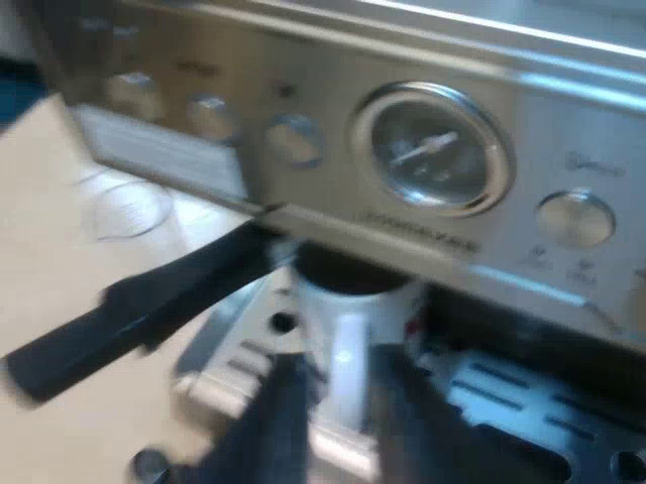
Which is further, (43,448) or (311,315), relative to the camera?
(43,448)

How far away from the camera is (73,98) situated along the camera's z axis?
0.234 meters

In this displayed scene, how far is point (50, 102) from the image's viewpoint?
2.194 feet

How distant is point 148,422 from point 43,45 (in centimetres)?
28.6

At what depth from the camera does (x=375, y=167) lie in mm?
190

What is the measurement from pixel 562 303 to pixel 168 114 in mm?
146

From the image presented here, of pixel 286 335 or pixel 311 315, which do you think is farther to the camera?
pixel 286 335

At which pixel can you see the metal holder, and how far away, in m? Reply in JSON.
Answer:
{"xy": [141, 308], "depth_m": 0.250}

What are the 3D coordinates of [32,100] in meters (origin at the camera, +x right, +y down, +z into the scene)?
(-0.863, -0.441, 1.793)

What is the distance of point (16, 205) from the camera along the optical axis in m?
0.573

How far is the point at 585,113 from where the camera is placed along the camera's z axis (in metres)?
0.145

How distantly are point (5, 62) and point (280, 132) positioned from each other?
6.489 feet

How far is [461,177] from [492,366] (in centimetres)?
23.0

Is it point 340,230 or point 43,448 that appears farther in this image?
point 43,448

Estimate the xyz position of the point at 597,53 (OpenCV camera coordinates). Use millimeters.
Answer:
(57, -43, 134)

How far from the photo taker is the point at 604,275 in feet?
0.590

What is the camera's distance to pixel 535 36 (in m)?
0.138

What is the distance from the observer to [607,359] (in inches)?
14.74
